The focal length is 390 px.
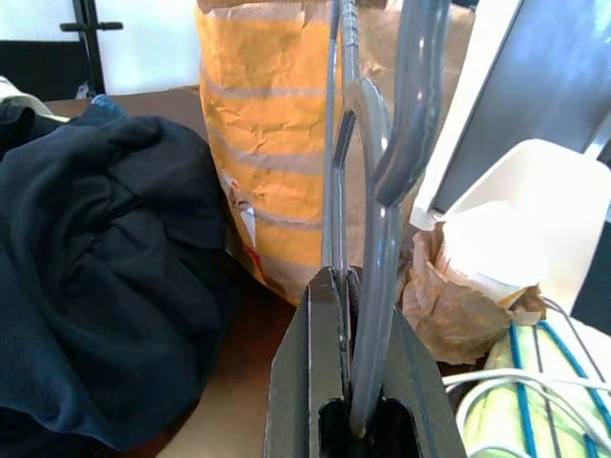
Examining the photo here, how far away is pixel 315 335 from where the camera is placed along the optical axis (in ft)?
0.245

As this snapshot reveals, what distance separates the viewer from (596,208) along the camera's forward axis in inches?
29.92

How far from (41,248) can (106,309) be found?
5.0 centimetres

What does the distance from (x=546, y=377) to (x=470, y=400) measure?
0.226 ft

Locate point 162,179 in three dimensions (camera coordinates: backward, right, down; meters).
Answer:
(-0.285, -0.105, -0.035)

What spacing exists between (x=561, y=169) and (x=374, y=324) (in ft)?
3.005

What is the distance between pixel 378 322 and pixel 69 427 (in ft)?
0.682

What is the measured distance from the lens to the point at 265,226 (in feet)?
0.972

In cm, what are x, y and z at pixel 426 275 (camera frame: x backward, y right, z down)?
(-30.2, 9.4, 3.8)

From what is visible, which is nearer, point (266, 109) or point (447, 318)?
point (266, 109)

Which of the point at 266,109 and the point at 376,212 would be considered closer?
the point at 376,212

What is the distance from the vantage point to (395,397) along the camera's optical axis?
63mm

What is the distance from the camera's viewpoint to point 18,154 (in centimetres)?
24.5

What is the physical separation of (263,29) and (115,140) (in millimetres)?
151

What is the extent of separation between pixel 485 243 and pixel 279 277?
0.540 ft

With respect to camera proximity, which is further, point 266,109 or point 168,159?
point 168,159

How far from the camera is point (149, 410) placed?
24.2 centimetres

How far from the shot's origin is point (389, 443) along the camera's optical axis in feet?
0.212

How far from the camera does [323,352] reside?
0.233 ft

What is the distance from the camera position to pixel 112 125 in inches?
11.74

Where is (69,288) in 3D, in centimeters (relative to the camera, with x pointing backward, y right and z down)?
(-22.7, -13.9, 3.6)

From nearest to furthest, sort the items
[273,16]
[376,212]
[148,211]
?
[376,212]
[273,16]
[148,211]

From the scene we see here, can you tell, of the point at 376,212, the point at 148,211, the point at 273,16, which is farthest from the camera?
the point at 148,211
